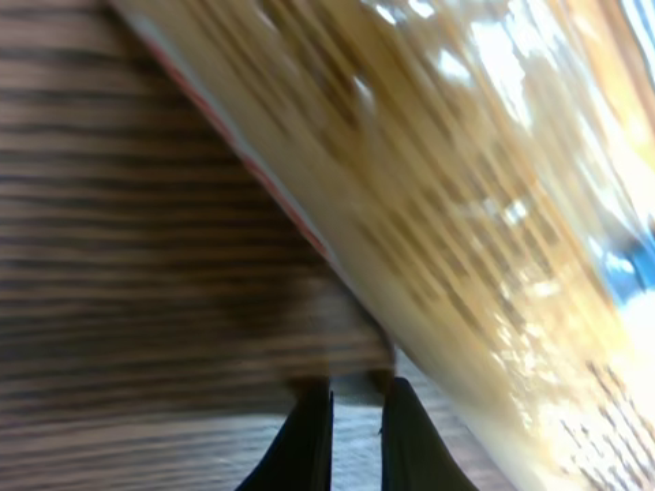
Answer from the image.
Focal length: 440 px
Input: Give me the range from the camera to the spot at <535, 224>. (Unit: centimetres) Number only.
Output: 8
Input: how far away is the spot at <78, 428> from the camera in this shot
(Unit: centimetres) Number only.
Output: 9
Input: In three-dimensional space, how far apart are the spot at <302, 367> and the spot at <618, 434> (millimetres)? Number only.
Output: 80
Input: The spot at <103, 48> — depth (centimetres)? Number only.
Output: 7
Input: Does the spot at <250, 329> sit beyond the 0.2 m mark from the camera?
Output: Nope
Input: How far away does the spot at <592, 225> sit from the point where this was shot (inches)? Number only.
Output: 3
